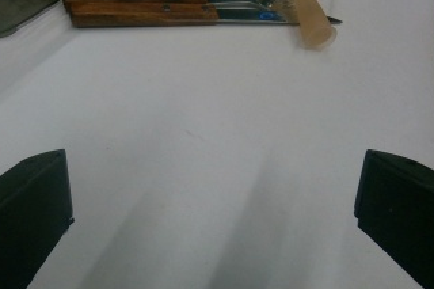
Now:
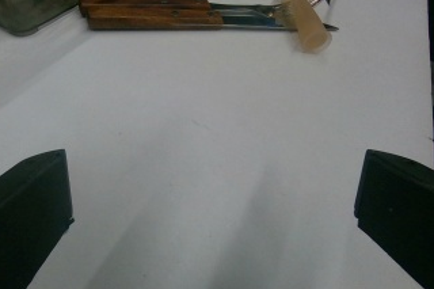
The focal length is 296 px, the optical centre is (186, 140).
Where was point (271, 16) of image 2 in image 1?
[271, 8]
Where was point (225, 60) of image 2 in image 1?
[222, 60]
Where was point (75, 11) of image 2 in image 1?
[58, 6]
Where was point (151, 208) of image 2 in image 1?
[142, 234]
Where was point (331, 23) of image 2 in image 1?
[335, 16]
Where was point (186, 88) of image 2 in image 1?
[180, 94]
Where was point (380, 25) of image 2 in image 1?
[386, 15]
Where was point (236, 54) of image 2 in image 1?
[234, 53]
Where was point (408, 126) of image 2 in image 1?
[416, 131]
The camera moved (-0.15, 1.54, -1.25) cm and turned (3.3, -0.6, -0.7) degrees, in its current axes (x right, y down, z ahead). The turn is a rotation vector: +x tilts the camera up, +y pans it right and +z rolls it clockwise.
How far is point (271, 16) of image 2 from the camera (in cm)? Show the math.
Match in image 1: (271, 8)
Lens distortion: small
Corrected for the turn = (271, 8) rotated by (-3.3, 0.6, 0.7) degrees = (274, 29)
Disparity in y = 29 - 16 = 13 px
Pixels from centre = 29 - 140 = -111 px
Depth = (focal length * move down - pixels from centre * move ahead) / disparity = (296 * 1.54 - (-111) * (-1.25)) / 13 = (455.84 - 138.75) / 13 = 317.09 / 13 = 24.4 cm
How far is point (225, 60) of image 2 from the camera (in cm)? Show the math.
Match in image 1: (222, 60)
Lens distortion: small
Corrected for the turn = (222, 60) rotated by (-3.3, 0.6, 0.7) degrees = (225, 78)
Disparity in y = 78 - 60 = 18 px
Pixels from centre = 78 - 140 = -62 px
Depth = (focal length * move down - pixels from centre * move ahead) / disparity = (296 * 1.54 - (-62) * (-1.25)) / 18 = (455.84 - 77.5) / 18 = 378.34 / 18 = 21.0 cm
